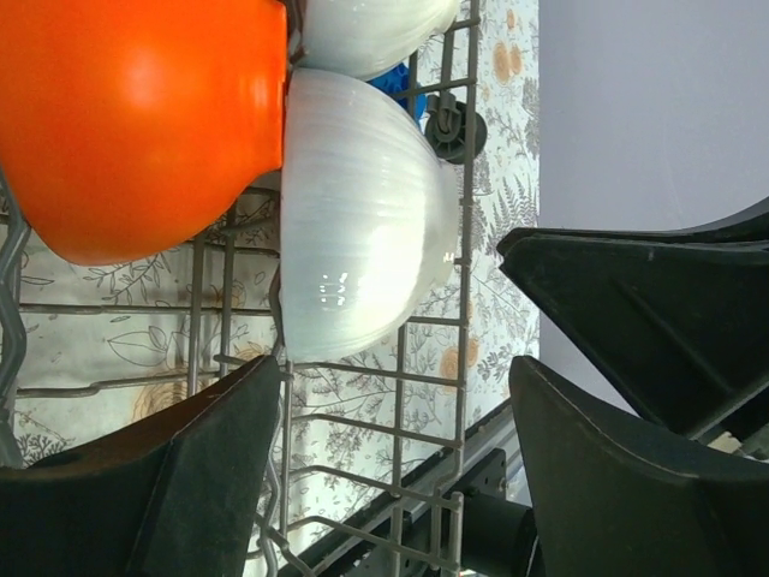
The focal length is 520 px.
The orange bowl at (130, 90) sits 0.09 metres from the gripper's fingertips.
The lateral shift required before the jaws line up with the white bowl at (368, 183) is 0.01 metres to the left.
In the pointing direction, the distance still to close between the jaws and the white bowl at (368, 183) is 0.05 metres.
